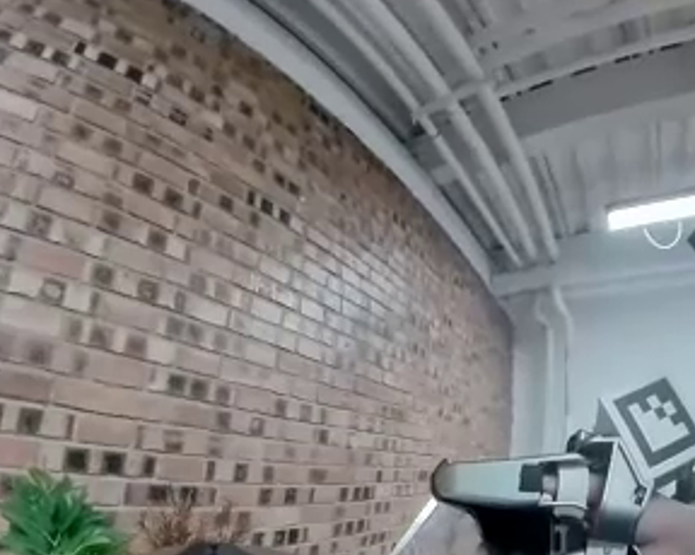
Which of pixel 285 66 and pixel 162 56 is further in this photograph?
pixel 285 66

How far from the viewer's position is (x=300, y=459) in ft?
3.050

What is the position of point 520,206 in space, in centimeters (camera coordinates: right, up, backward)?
(105.4, 45.1, -237.2)

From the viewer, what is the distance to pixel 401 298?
161.1 cm

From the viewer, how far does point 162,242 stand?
732 mm

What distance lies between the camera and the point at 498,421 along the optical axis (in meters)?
2.707

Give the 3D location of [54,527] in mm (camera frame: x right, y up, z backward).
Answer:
(-351, -308, -279)

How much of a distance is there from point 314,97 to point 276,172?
507 millimetres

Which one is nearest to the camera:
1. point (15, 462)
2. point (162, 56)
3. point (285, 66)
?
point (15, 462)

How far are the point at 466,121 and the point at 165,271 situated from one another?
1.503 metres

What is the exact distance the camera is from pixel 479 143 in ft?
5.951

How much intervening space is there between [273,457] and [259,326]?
34.5 cm

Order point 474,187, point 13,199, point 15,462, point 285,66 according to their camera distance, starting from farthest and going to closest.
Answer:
point 474,187, point 285,66, point 13,199, point 15,462

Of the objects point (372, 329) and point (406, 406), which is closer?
point (372, 329)

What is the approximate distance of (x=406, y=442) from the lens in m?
1.445

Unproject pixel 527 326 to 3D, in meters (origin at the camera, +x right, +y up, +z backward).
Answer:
(1.654, -0.383, -3.459)

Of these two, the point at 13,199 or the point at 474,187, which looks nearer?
the point at 13,199

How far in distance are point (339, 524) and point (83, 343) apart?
965 millimetres

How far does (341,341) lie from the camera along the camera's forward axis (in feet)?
3.902

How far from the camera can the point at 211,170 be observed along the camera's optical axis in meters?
0.904

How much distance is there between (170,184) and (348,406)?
0.845 metres

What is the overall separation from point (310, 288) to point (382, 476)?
75.1cm

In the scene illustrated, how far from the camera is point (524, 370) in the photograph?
3307 millimetres
